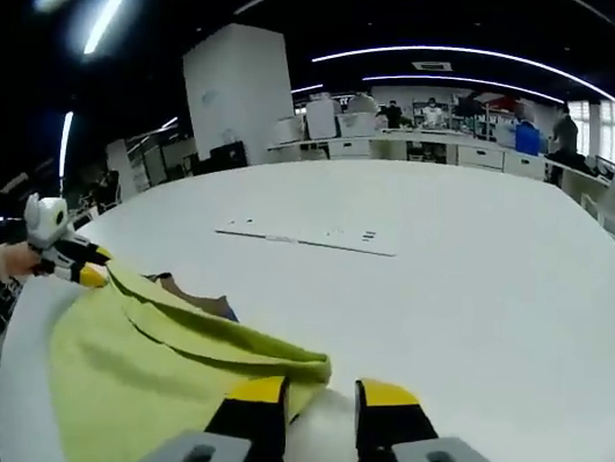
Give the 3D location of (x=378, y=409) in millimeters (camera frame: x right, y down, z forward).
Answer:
(26, 64, 69)

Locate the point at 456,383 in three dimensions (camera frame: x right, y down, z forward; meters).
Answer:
(0.087, 0.085, 0.102)

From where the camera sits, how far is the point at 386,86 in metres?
5.181

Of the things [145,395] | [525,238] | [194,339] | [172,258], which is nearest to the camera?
[145,395]

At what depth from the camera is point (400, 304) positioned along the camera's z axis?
0.175 metres

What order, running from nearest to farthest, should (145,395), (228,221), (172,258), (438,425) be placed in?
(438,425) → (145,395) → (172,258) → (228,221)

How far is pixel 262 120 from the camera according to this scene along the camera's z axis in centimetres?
268.3

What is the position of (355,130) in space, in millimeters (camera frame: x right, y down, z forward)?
(416, -909, 2040)

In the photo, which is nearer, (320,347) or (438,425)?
(438,425)

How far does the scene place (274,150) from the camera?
274.9cm

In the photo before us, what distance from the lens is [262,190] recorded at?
0.591 m

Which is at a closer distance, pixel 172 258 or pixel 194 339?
pixel 194 339

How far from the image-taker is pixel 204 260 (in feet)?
0.971

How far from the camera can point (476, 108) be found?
4.030 metres

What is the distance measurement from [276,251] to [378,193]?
0.252 metres

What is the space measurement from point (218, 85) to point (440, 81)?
5092mm

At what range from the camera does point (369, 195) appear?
1.441 feet

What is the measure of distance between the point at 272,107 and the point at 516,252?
308.7 centimetres

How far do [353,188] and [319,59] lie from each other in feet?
16.664

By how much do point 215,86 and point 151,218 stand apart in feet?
8.512

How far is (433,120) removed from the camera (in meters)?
4.473

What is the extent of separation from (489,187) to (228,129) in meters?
2.715

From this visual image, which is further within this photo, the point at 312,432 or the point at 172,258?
the point at 172,258
